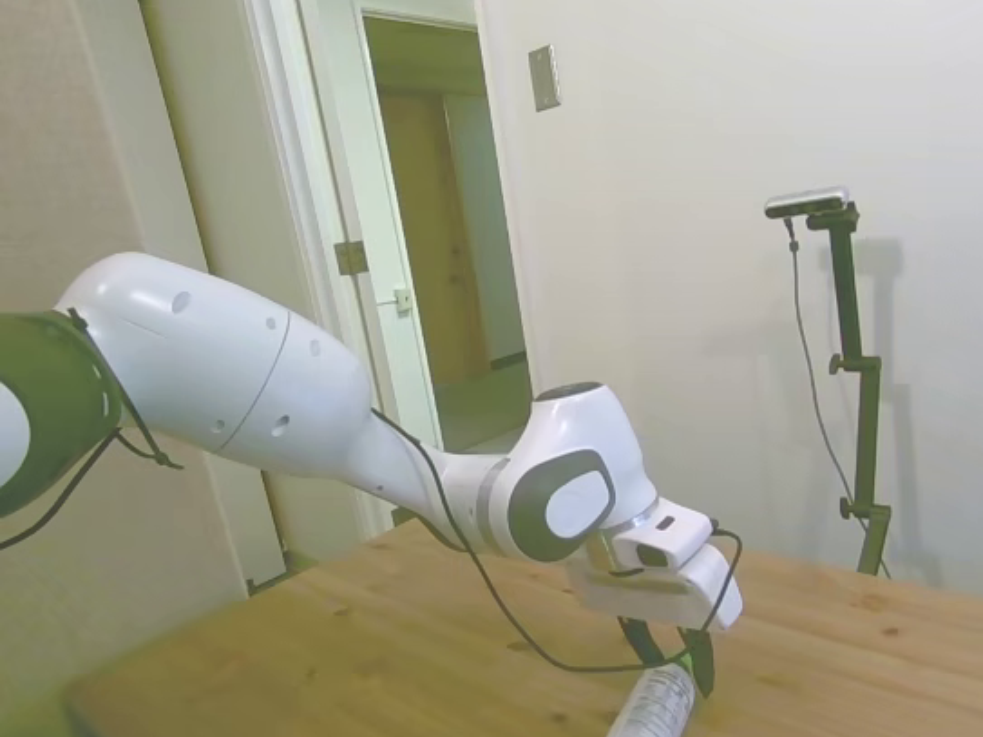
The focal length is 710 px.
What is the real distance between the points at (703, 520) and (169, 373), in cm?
44.6
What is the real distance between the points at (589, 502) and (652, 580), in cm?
13.4
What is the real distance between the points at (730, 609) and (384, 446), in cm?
34.1
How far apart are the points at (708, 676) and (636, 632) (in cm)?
8.5
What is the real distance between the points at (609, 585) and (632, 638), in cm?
7.2
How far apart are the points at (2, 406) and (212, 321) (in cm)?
12.1
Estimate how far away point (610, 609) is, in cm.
74.7
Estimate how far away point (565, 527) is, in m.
0.589
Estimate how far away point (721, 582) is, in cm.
64.4
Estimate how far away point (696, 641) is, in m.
0.690
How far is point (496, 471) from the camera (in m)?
0.611
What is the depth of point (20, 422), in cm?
33.5
